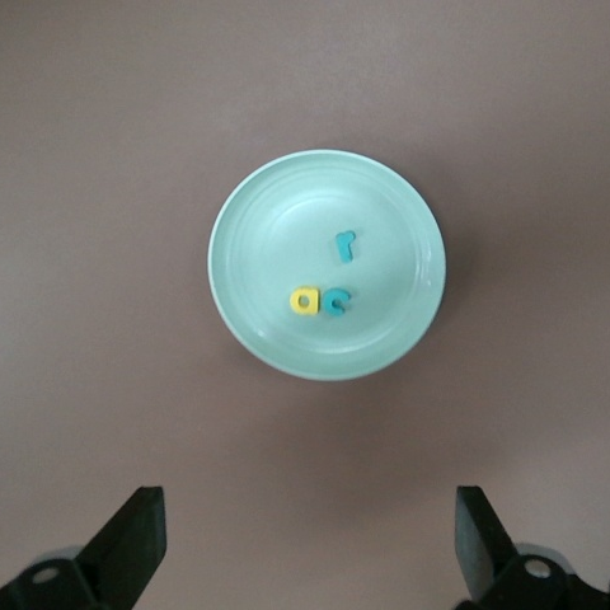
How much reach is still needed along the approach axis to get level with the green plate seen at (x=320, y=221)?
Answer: About 0.264 meters.
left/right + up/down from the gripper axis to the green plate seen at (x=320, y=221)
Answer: 0.009 meters left, then 0.115 meters up.
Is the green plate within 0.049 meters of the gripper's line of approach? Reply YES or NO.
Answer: NO
